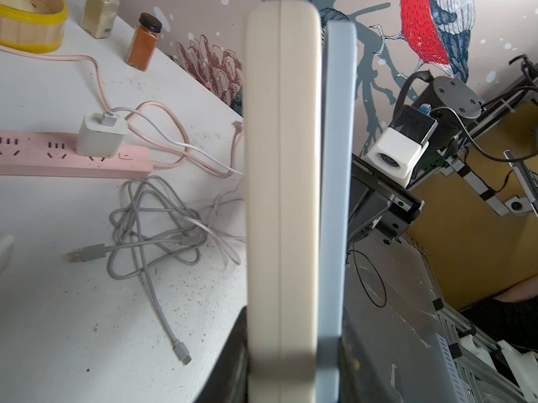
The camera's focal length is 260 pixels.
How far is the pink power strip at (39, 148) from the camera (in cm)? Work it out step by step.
Real size: about 5.0 cm
Opposite edges: (38, 175), (40, 132)
Size in pixels = sqrt((40 - 38)^2 + (175 - 132)^2) = 43 px
Distance from the camera = focal length * real size / size in pixels = 260 * 5.0 / 43 = 30.2 cm
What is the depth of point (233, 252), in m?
0.434
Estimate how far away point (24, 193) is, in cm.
30.0
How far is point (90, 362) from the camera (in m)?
0.247
